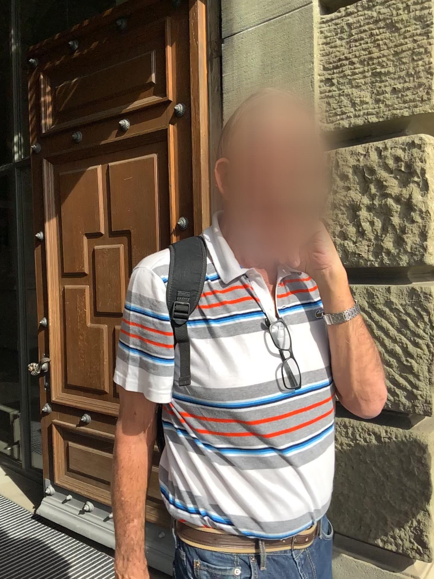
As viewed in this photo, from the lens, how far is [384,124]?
170cm

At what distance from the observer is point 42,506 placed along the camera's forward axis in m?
3.09

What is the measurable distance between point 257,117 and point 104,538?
2.58m

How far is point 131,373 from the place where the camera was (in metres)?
0.95

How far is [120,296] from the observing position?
8.36ft

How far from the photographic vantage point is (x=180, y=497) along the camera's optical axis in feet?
2.86

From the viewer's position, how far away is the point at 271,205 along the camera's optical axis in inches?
34.0

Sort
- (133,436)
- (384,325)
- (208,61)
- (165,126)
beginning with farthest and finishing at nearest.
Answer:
1. (165,126)
2. (208,61)
3. (384,325)
4. (133,436)

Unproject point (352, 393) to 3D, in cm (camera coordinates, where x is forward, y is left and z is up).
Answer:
(91, -26, -21)

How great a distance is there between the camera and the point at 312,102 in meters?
1.81

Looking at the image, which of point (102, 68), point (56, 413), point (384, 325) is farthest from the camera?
point (56, 413)

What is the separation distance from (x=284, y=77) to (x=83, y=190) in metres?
1.32

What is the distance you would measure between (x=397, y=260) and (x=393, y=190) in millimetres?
241

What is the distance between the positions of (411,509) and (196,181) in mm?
1511

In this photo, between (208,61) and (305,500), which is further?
(208,61)

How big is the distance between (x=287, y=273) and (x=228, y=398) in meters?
0.26

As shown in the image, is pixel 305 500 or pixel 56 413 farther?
pixel 56 413

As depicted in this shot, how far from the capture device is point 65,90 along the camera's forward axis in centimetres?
274

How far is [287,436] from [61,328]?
7.39 ft

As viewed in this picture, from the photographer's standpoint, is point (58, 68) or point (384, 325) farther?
point (58, 68)

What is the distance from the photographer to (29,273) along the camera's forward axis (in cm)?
351

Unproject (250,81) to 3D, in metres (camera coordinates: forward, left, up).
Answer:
(2.01, -0.15, 0.84)

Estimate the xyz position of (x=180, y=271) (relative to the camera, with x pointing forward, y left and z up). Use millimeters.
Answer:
(881, 64, 21)
